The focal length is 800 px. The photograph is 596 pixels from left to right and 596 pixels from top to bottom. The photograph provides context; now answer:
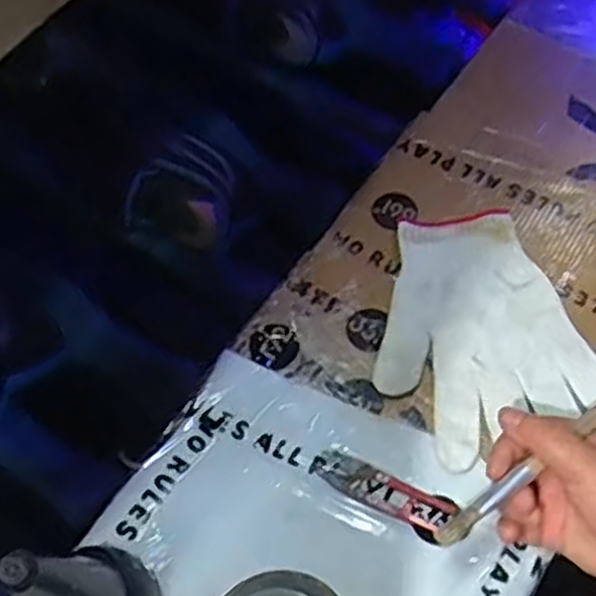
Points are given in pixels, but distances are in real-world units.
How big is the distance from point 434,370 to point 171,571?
210 millimetres

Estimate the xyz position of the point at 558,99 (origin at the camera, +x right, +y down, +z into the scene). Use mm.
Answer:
(217, -165, 659)

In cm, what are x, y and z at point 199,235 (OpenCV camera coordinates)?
(-7.2, -4.6, 62.8)

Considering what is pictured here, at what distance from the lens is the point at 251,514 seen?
1.624 feet

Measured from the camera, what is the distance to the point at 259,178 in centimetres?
70.0

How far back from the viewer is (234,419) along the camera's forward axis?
0.524 m

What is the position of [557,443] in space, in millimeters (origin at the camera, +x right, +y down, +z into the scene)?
(145, 81, 427)

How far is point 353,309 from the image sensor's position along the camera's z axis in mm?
565

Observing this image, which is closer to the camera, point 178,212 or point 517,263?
point 517,263

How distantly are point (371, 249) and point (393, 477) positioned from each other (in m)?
0.175

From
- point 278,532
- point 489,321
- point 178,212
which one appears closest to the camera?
point 278,532

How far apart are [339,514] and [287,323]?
0.139 meters

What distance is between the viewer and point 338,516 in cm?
48.9

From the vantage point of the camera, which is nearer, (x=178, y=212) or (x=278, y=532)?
(x=278, y=532)

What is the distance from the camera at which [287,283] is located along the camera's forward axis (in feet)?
1.904

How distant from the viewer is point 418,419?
0.517 m

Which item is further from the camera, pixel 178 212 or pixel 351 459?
pixel 178 212

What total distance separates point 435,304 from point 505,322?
0.051 metres

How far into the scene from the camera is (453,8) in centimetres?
94.9

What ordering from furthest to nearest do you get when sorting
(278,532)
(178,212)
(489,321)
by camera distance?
(178,212) > (489,321) > (278,532)

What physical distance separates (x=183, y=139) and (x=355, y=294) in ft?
0.696

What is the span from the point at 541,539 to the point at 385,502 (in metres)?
0.099

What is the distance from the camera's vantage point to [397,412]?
522mm
